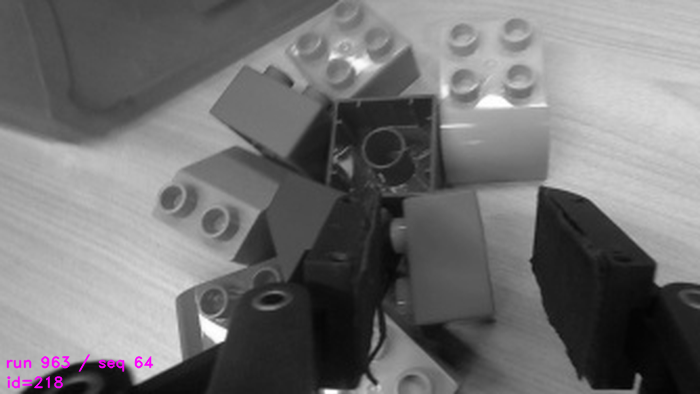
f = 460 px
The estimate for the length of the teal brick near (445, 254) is 3.1 centimetres.
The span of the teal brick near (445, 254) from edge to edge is 2.0 centimetres.
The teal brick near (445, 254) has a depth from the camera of 11.2 centimetres.
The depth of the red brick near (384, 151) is 13.9 centimetres.
